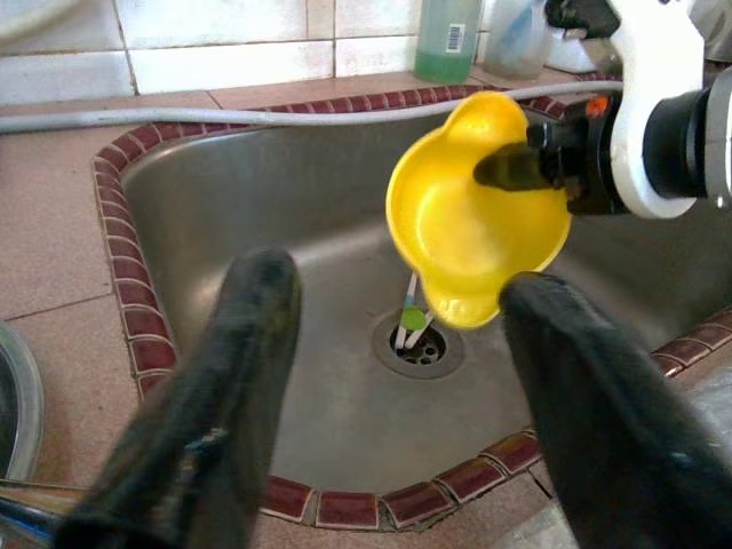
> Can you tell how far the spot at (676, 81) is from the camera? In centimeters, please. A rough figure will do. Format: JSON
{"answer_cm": 21}
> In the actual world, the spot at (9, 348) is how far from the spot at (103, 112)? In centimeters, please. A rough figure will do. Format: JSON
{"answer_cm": 23}
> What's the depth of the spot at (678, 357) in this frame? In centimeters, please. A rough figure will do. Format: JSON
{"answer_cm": 22}
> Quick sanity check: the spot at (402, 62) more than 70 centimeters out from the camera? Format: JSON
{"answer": false}
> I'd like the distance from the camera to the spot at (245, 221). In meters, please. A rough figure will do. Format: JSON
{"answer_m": 0.41}
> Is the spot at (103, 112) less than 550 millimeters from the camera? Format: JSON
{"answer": true}
